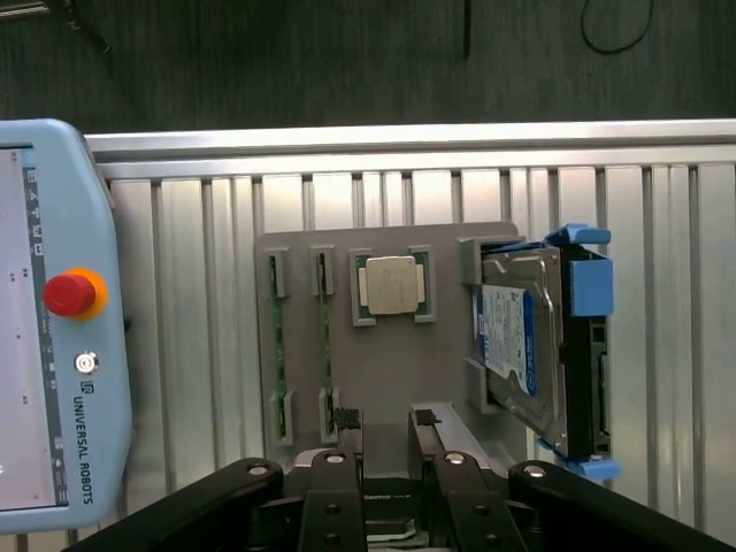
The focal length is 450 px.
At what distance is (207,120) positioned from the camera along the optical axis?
1194 millimetres

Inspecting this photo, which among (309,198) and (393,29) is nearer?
(309,198)

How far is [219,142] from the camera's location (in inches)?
14.08

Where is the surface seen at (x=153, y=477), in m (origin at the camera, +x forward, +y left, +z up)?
(0.360, 0.171, -0.158)

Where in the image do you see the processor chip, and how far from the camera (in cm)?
(389, 284), 34.3 cm

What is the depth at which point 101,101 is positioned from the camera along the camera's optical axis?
1184mm

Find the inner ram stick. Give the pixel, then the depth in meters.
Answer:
(324, 344), 0.351 meters

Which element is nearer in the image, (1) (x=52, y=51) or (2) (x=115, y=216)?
(2) (x=115, y=216)

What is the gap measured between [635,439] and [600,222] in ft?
0.605

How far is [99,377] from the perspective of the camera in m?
0.321

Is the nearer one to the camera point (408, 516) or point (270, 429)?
point (408, 516)

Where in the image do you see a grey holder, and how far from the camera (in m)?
(380, 380), 0.358 m

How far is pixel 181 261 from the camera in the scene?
0.359m

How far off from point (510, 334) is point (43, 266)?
0.324 m

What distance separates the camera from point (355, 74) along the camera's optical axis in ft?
3.981

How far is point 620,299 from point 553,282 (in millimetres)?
197

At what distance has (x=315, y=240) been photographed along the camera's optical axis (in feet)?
1.166

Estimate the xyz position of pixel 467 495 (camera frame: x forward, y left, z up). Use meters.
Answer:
(0.089, -0.020, -0.042)

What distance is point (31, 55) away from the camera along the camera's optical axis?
3.866 feet

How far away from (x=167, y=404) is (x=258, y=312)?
0.104 meters

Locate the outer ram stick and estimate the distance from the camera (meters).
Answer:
(280, 357), 0.345 meters
